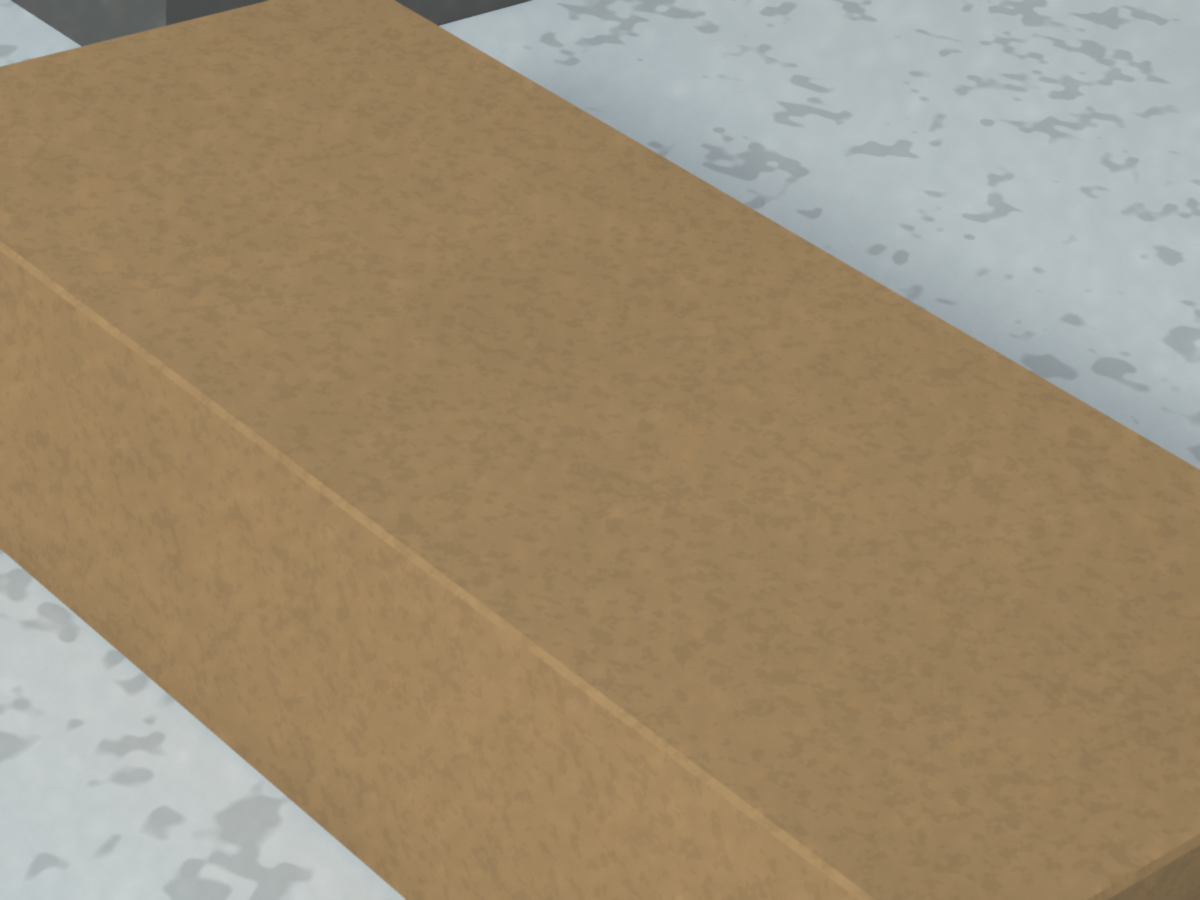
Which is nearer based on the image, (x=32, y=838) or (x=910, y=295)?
(x=32, y=838)

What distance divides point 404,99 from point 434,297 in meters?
0.07

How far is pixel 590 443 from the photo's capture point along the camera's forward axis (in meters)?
0.41

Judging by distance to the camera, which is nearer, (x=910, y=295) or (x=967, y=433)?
(x=967, y=433)

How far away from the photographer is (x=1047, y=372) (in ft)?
1.78

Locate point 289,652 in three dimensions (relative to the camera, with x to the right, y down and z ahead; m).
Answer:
(-0.042, 0.027, 0.407)

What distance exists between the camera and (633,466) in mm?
401

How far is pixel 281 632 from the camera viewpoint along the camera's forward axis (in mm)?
407

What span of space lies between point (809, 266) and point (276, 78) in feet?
0.32

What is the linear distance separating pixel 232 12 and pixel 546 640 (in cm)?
18.2

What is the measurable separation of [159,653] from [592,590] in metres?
0.09

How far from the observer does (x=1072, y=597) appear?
15.17 inches

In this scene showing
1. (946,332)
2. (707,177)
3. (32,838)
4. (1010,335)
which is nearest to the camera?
(32,838)

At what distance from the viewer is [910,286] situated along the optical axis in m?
0.57

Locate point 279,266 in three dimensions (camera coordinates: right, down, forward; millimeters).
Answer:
(-46, -26, 438)

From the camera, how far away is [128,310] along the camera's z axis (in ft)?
1.39

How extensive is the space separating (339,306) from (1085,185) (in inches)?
8.95

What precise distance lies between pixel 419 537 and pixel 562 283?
0.235 ft

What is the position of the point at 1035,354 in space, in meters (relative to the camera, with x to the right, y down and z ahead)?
(0.079, -0.017, 0.549)

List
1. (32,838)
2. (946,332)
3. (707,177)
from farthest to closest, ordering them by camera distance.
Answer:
(707,177) > (946,332) > (32,838)

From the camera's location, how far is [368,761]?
15.76 inches

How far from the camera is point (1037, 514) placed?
40.1cm

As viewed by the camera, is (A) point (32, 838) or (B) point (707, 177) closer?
(A) point (32, 838)
